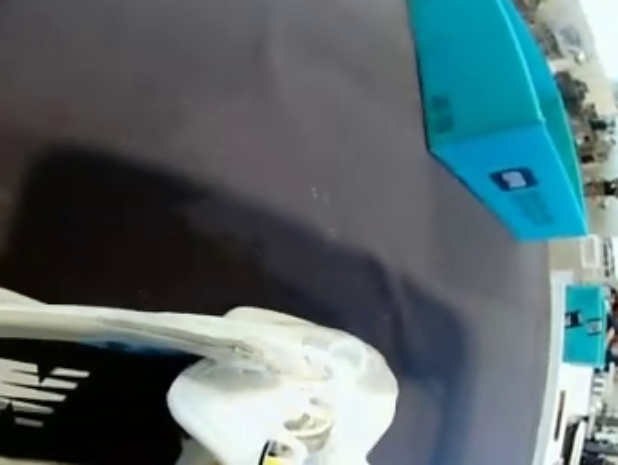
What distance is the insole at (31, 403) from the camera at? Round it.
That's 4 inches.
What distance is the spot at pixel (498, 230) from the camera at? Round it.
That's 22 inches.
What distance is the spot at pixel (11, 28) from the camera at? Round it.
That's 6 inches.
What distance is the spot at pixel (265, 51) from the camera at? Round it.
That's 11 inches.
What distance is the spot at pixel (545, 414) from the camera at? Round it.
That's 43 inches.
